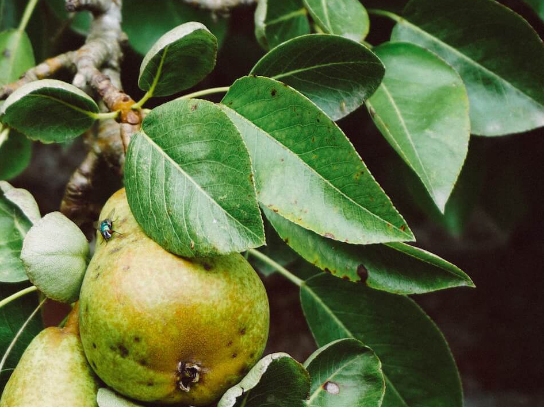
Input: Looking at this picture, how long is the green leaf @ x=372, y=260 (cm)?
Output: I'd put the green leaf @ x=372, y=260 at 7.9 cm.
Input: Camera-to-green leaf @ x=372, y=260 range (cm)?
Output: Its depth is about 37.0 cm.
